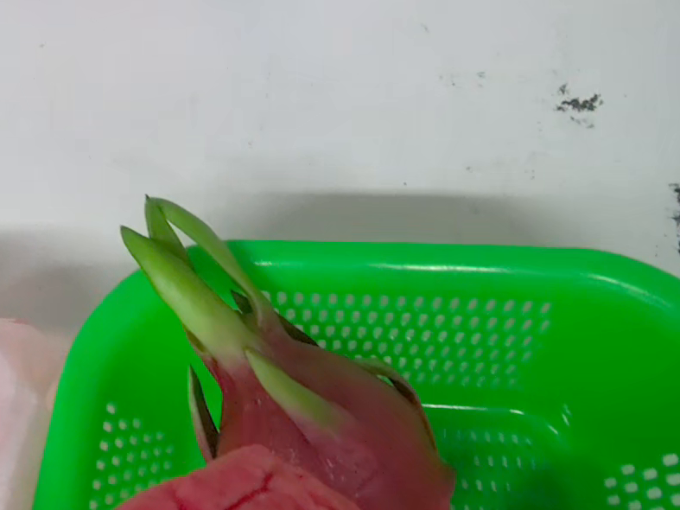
The surface at <603, 275> sits 25.0 cm from the camera.
The real-world distance between the surface at <102, 28> and the surface at <603, 275> is approximately 38.4 cm.
The range from the camera to the surface at <417, 105> is 41.5 cm.
